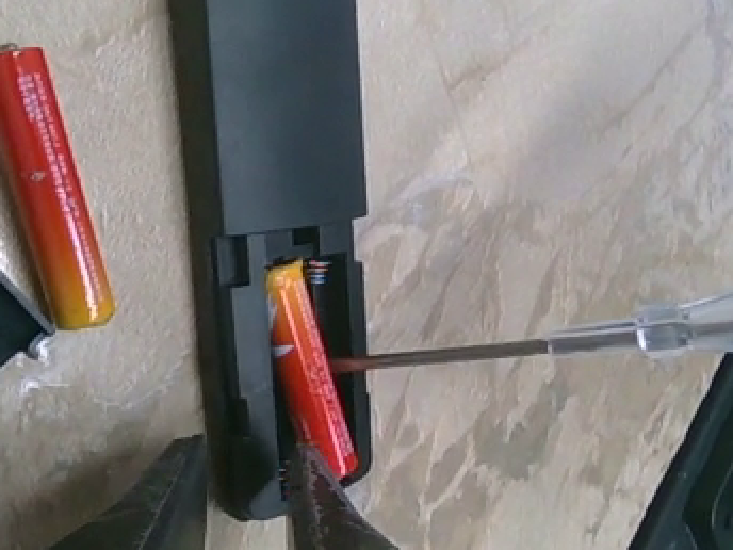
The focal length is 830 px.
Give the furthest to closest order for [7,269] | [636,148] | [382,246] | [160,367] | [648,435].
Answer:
[648,435] → [636,148] → [382,246] → [160,367] → [7,269]

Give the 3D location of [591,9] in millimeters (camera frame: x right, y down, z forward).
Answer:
(64, -76, 249)

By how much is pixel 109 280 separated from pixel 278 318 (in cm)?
3.2

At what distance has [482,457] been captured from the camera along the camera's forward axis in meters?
0.223

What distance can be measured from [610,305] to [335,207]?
137mm

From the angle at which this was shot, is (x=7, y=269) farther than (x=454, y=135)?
No

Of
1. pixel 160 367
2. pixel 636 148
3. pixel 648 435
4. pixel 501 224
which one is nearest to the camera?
pixel 160 367

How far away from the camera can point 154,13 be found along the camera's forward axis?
14.4 cm

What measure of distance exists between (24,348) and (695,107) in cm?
25.4

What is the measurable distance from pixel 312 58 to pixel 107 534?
0.312 feet

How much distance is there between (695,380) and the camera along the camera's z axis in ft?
1.052

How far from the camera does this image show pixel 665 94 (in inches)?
11.28

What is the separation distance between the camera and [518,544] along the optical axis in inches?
9.41

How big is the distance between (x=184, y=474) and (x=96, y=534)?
2.6 cm

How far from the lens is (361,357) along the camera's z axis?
0.169 metres

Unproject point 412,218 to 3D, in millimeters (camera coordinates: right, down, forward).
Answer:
(10, -13, 197)

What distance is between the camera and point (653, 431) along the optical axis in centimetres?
29.6

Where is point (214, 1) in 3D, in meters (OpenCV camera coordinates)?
(-0.026, -0.046, 0.140)

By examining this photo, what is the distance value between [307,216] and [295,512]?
0.212 feet

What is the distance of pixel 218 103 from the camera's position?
0.142 meters

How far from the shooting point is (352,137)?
0.165m

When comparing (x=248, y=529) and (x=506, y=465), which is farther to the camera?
(x=506, y=465)

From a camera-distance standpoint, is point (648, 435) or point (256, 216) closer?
point (256, 216)
